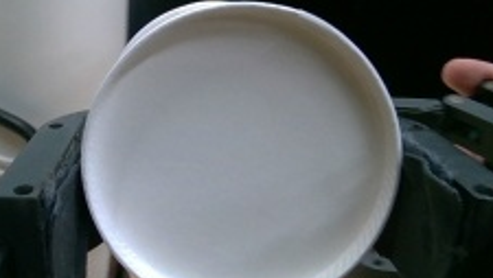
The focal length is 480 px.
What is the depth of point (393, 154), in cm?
9.0
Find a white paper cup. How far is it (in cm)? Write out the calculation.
Pixel: (242, 141)
Opposite edges: (82, 157), (399, 157)
Span in the image = 399 - 82 = 317 px
Physical span ~ 6.0 cm
Depth = focal length * physical span / span in the image = 480 * 6.0 / 317 = 9.1 cm
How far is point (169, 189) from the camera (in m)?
0.093
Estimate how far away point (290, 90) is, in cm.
9.3
